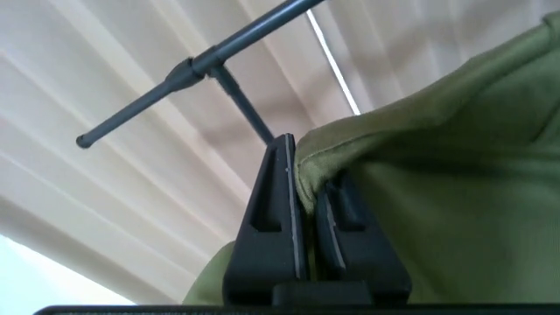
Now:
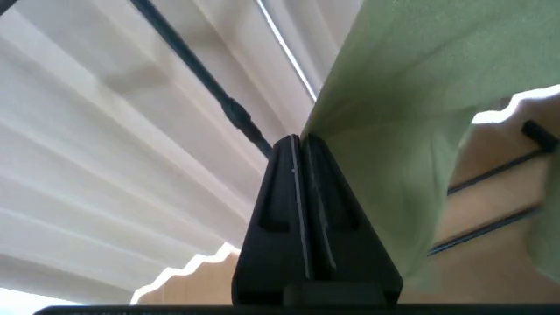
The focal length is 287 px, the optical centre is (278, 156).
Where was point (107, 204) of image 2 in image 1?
[179, 230]
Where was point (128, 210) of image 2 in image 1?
[194, 238]
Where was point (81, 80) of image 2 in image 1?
[183, 134]
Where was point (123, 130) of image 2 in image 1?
[205, 176]
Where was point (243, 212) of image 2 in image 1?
hidden
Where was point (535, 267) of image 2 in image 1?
out of view
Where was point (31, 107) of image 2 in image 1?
[142, 149]
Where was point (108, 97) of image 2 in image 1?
[199, 149]
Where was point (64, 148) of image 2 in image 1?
[157, 182]
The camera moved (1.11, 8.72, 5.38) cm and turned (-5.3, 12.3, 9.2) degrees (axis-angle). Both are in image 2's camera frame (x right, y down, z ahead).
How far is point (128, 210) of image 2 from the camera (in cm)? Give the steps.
Same point in image 1: (194, 238)
Lens distortion: small
With the camera's turn undone = (194, 238) rotated by (5.3, -12.3, -9.2) degrees = (138, 234)
Disparity in y = 234 − 210 = 24 px
Pixels from centre = 234 − 156 = 78 px
Depth = (focal length × move down − pixels from centre × move ahead) ÷ disparity = (287 × 8.72 − 78 × 5.38) ÷ 24 = (2502.64 − 419.64) ÷ 24 = 2083 ÷ 24 = 86.8 cm
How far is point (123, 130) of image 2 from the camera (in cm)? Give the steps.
Same point in image 1: (205, 176)
Lens distortion: small
With the camera's turn undone = (205, 176) rotated by (5.3, -12.3, -9.2) degrees = (138, 167)
Disparity in y = 167 − 130 = 37 px
Pixels from centre = 167 − 156 = 11 px
Depth = (focal length × move down − pixels from centre × move ahead) ÷ disparity = (287 × 8.72 − 11 × 5.38) ÷ 37 = (2502.64 − 59.18) ÷ 37 = 2443.46 ÷ 37 = 66.0 cm
